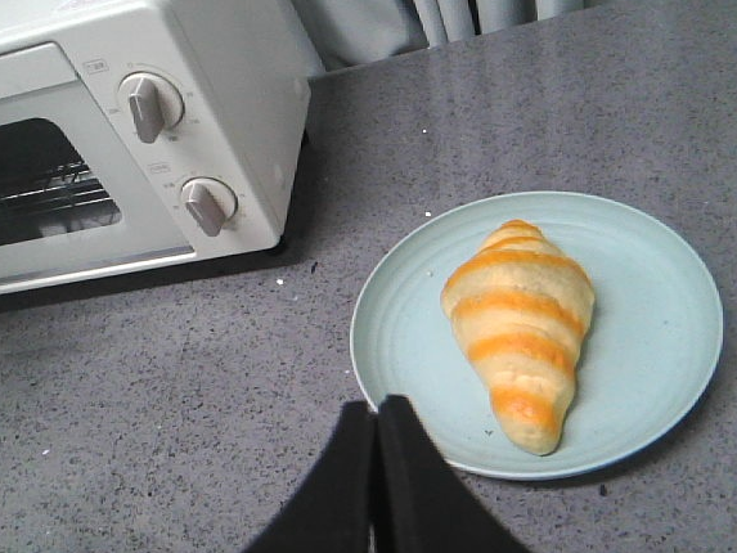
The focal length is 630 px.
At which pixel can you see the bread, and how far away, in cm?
(520, 328), 32.0 cm

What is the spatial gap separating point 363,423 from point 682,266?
0.997ft

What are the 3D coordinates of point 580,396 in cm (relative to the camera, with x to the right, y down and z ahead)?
(11.1, 6.3, 32.8)

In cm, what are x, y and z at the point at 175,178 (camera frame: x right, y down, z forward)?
(-12.2, -6.3, 40.4)

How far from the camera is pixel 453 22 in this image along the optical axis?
63.3cm

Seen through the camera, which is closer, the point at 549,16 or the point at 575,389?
the point at 575,389

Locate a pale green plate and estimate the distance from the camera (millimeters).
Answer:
[648, 367], 328 millimeters

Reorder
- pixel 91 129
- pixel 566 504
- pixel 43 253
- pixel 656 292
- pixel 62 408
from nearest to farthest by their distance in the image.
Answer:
1. pixel 566 504
2. pixel 656 292
3. pixel 91 129
4. pixel 62 408
5. pixel 43 253

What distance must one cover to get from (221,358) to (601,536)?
0.255 m

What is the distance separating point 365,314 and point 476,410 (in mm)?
91

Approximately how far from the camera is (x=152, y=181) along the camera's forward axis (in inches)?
16.10

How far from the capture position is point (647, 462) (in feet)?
0.979

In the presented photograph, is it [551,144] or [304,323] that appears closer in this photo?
[304,323]

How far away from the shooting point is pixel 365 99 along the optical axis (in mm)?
608

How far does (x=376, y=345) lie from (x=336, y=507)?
0.998 feet

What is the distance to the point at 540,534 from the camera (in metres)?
0.291

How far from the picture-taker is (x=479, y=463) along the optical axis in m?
0.313

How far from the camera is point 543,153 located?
47.8cm

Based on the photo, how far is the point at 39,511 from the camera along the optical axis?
1.244ft
